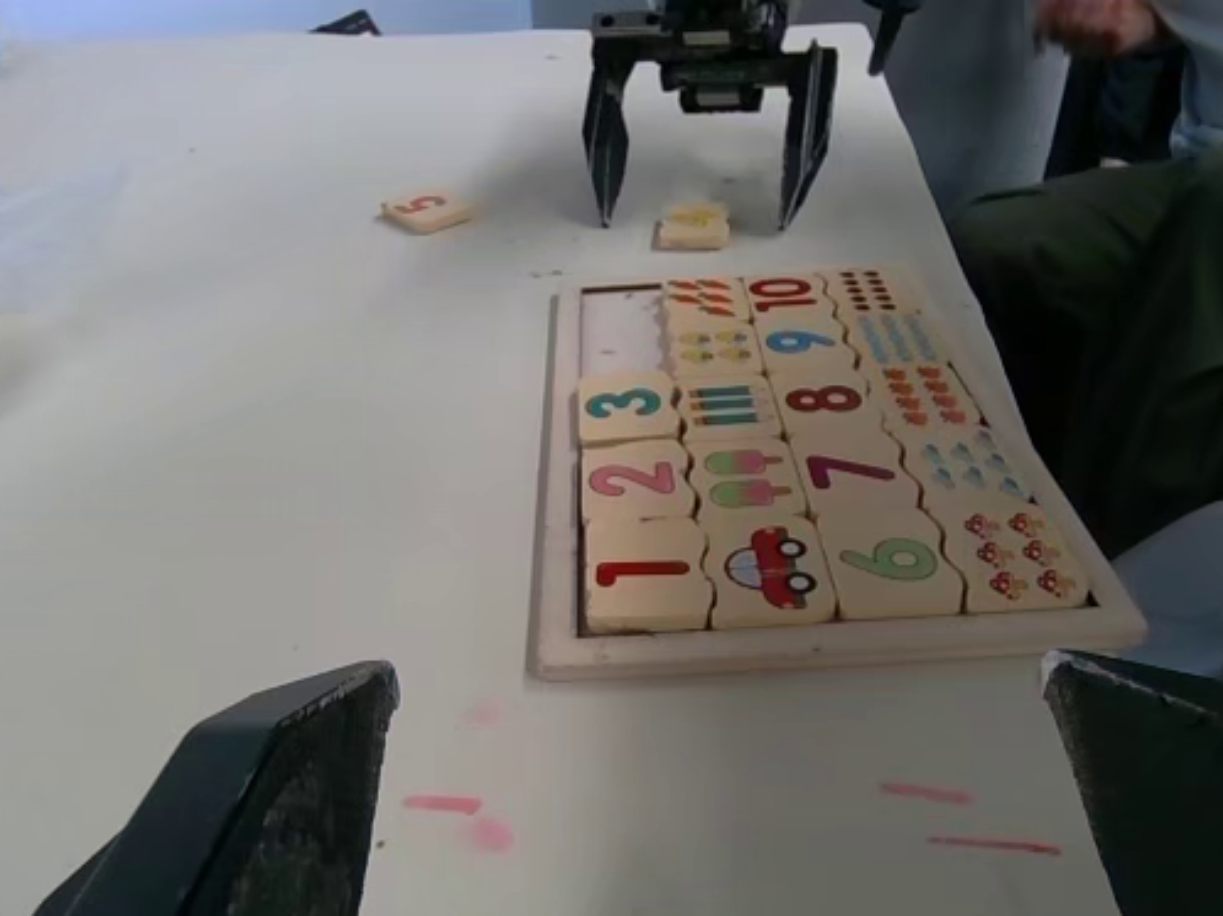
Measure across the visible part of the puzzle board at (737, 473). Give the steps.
Real span ≈ 13.1 cm
Opposite edges: (540, 485), (1036, 455)
Span in pixels = sqrt((1036 - 540)^2 + (485 - 455)^2) = 497 px
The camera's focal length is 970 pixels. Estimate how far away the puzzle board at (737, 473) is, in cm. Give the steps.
Depth = focal length * real span / span in pixels = 970 * 13.1 / 497 = 25.6 cm
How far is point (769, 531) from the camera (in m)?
0.231
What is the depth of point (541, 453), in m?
0.271
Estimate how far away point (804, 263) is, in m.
0.368
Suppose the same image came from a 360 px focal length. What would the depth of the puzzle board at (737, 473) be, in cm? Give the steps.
Depth = focal length * real span / span in pixels = 360 * 13.1 / 497 = 9.5 cm
